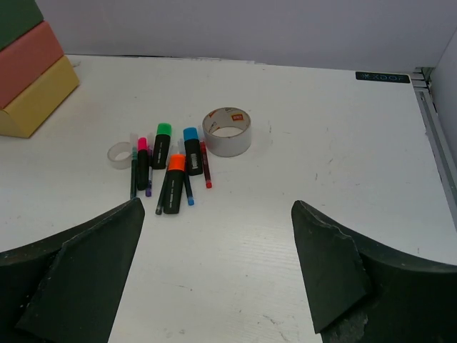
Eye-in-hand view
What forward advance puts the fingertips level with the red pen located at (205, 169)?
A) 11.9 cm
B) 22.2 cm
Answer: B
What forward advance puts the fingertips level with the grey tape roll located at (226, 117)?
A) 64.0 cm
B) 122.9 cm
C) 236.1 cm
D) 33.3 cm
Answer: D
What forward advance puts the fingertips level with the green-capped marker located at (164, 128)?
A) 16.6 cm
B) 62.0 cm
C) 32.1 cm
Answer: C
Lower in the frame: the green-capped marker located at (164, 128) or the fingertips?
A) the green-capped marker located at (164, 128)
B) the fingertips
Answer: B
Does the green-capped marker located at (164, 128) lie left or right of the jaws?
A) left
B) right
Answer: A
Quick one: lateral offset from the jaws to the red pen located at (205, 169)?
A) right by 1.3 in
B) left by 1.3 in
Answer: B
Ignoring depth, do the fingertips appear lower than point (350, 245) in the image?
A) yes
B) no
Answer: B
